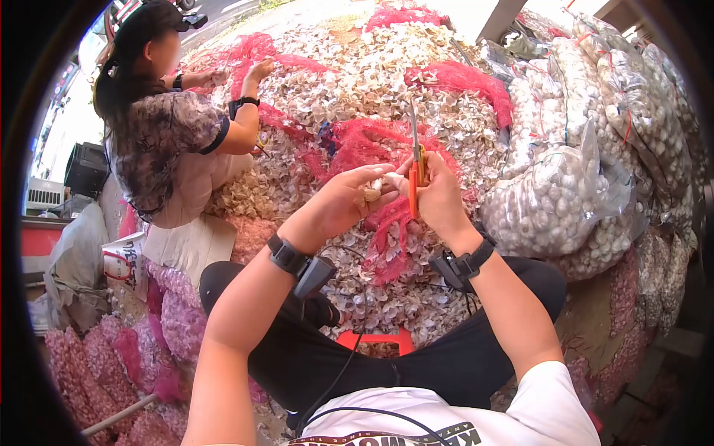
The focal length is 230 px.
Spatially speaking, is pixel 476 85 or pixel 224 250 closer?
pixel 224 250

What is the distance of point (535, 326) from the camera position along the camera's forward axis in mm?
255

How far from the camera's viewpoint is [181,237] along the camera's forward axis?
0.70 metres

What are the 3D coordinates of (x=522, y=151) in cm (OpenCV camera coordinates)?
(61.0, -34.3, 72.2)

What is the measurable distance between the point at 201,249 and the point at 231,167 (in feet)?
1.07

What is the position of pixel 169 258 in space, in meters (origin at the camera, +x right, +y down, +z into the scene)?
(-0.805, 0.082, 0.656)

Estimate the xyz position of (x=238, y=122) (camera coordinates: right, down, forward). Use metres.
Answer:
(-0.370, -0.324, 0.508)

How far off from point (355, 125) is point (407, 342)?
75.8cm

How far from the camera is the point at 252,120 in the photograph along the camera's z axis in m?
0.52

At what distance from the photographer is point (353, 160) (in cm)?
70.9

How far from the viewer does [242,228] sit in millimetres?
694

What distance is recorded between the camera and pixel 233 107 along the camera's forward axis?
519 millimetres

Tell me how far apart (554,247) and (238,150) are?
928 mm

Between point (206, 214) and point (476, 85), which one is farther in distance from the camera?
point (476, 85)

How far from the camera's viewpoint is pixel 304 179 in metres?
0.79

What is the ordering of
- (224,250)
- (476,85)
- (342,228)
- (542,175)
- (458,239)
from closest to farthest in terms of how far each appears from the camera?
(458,239), (342,228), (542,175), (224,250), (476,85)

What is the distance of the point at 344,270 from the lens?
779mm

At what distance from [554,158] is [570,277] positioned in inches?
20.49

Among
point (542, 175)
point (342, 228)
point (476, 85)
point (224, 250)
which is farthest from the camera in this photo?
point (476, 85)

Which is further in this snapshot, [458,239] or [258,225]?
[258,225]

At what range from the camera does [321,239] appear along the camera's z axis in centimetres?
32.7

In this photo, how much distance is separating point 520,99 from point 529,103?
5.8cm

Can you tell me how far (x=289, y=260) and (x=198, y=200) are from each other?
0.55 meters
